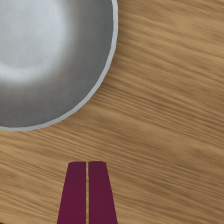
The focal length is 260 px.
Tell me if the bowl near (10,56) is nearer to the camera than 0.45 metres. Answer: Yes
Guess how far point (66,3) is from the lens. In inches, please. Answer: 7.4 inches
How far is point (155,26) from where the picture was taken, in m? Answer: 0.199 metres
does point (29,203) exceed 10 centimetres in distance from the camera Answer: Yes
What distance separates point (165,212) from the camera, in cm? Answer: 24.4 centimetres
